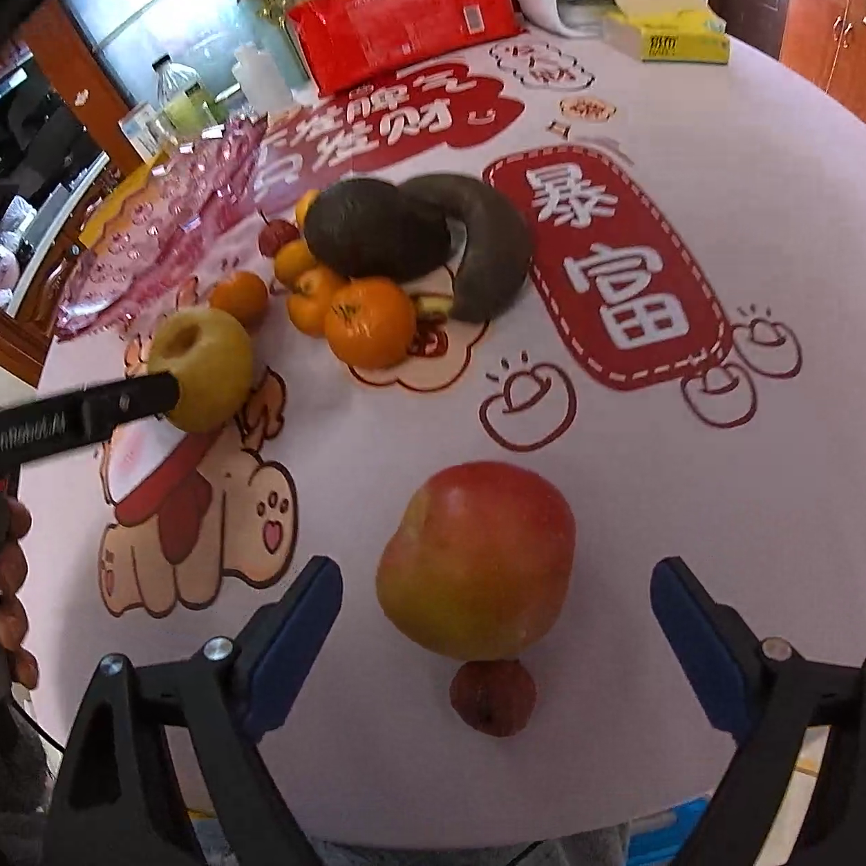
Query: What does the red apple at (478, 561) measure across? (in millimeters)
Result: around 57 mm
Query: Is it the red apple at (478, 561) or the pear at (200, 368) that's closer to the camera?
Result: the red apple
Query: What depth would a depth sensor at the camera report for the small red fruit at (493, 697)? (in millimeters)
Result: around 128 mm
